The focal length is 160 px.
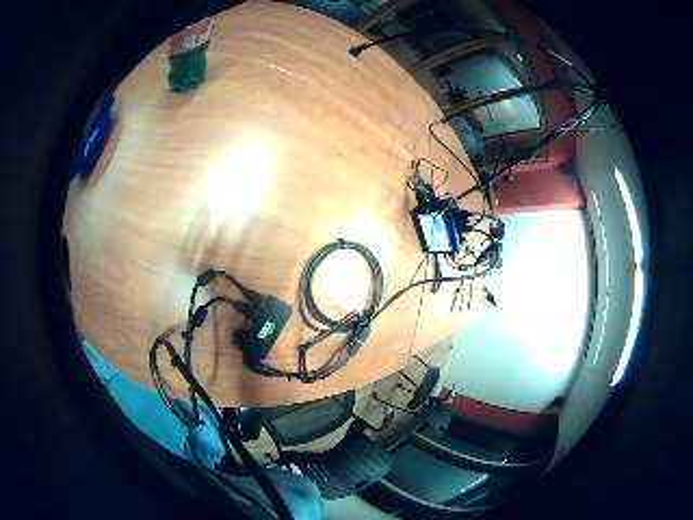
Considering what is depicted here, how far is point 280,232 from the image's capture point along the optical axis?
8.77 inches

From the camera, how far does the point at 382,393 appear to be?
5.710 ft

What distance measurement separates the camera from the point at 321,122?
0.837 ft

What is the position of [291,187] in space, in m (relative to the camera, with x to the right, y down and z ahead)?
(-0.092, -0.096, 0.230)

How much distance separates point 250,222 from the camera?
0.644 feet

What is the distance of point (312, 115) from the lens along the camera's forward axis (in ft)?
0.800

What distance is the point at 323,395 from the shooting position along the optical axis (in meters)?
0.257

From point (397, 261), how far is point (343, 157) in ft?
0.838

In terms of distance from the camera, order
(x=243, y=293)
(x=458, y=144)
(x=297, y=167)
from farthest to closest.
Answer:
(x=458, y=144), (x=297, y=167), (x=243, y=293)

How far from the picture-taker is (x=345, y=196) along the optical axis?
0.950 ft

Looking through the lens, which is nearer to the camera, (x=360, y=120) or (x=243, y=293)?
(x=243, y=293)

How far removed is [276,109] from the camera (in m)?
0.202

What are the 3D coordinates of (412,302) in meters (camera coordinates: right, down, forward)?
(0.168, 0.143, 0.425)

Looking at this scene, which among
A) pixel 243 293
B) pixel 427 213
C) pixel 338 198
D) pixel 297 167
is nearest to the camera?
pixel 243 293

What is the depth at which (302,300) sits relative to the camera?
0.241 metres

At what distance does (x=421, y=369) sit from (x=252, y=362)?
10.305ft

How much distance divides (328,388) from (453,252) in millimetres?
425

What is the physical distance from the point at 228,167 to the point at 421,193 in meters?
0.384

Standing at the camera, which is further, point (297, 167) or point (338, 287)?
point (338, 287)

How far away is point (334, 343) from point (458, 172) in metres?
0.939

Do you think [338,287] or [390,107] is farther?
[390,107]

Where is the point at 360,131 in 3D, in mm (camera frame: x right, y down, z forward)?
(20, -266, 312)

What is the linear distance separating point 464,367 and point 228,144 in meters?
5.103
